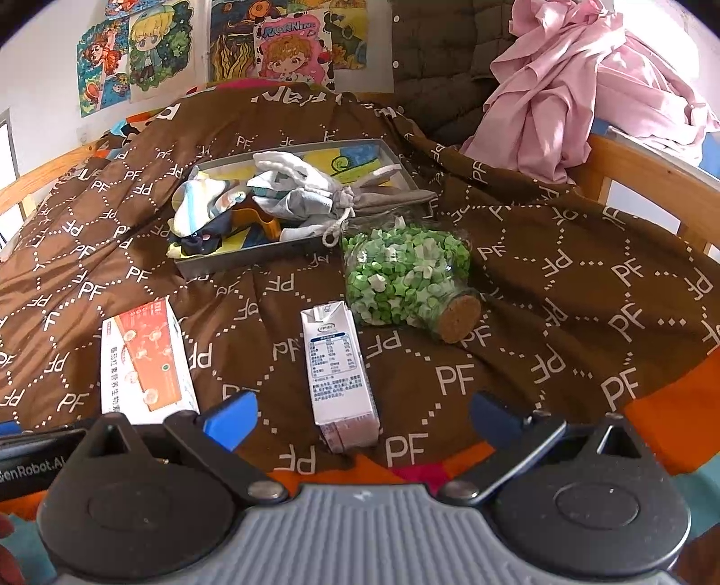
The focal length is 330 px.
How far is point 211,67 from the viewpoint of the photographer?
31.97 inches

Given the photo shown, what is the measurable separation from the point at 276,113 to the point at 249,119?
0.058m

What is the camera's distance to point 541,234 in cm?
32.1

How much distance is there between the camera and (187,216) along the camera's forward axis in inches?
15.11

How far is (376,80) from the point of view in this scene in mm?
942

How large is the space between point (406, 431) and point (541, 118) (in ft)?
1.459

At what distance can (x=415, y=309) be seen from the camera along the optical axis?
0.980ft

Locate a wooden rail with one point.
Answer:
(648, 171)

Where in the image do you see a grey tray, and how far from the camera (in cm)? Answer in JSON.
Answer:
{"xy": [234, 263], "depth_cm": 41.2}

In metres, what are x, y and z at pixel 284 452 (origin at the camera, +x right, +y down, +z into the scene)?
(-0.060, 0.105, 0.231)

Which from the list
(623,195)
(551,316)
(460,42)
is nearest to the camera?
(551,316)

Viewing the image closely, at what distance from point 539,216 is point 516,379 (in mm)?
194

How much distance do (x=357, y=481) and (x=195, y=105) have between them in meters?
0.810

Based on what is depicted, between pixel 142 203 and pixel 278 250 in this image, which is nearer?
pixel 278 250

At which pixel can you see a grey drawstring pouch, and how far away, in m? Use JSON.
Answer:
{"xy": [315, 200], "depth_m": 0.399}

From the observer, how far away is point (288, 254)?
16.69 inches

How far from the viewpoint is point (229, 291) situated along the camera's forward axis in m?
0.361

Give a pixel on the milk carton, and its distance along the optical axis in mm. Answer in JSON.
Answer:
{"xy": [337, 364], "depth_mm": 240}

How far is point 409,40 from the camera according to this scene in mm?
630

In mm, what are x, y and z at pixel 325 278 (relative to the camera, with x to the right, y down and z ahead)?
(-45, -40, 387)

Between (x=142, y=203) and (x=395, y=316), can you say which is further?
(x=142, y=203)
